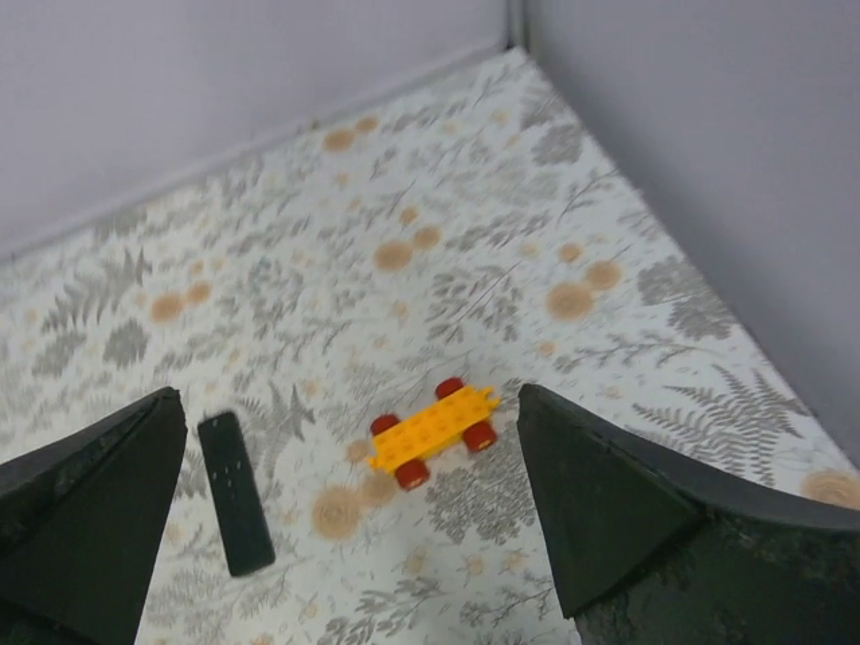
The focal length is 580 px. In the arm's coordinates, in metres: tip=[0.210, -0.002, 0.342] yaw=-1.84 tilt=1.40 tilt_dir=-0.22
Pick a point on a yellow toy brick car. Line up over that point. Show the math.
Yellow toy brick car: at (453, 419)
Where the gripper would land: (470, 569)
Offset right in the image ~ -0.001 m
Offset up in the image ~ 0.111 m
Image right, in the arm's axes = (cos(yaw), sin(yaw)) = (cos(-1.84), sin(-1.84)) = (-0.266, -0.964)
Image up, in the arm's axes = (-sin(yaw), cos(yaw)) = (0.964, -0.266)
Move = offset right * image right + offset up * image up = -0.001 * (-0.266, -0.964) + 0.111 * (0.964, -0.266) = (0.107, -0.029) m
Target = tip + move = (0.210, -0.002) + (0.107, -0.029) = (0.317, -0.031) m
Length of the move = sqrt(0.107**2 + (-0.029)**2) = 0.111 m
Already lined up (within 0.02 m)? 0.111 >= 0.02, so no
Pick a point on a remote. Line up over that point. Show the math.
Remote: at (246, 543)
Where the gripper would land: (470, 569)
Offset right in the image ~ -0.185 m
Offset up in the image ~ 0.026 m
Image right, in the arm's axes = (cos(yaw), sin(yaw)) = (cos(-1.84), sin(-1.84)) = (-0.266, -0.964)
Image up, in the arm's axes = (-sin(yaw), cos(yaw)) = (0.964, -0.266)
Move = offset right * image right + offset up * image up = -0.185 * (-0.266, -0.964) + 0.026 * (0.964, -0.266) = (0.074, 0.171) m
Target = tip + move = (0.210, -0.002) + (0.074, 0.171) = (0.284, 0.169) m
Length of the move = sqrt(0.074**2 + 0.171**2) = 0.186 m
Already lined up (within 0.02 m)? 0.186 >= 0.02, so no
